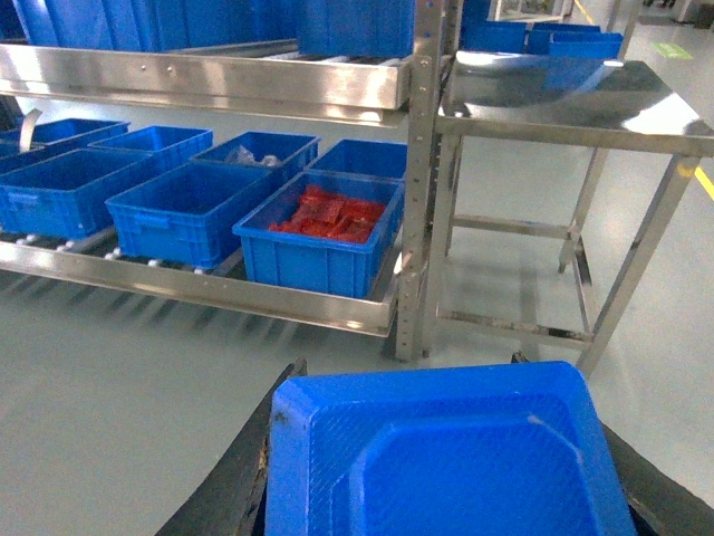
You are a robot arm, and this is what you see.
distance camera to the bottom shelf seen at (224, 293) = 1218 millimetres
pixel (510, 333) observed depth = 1295 millimetres
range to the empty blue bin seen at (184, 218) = 1181 millimetres
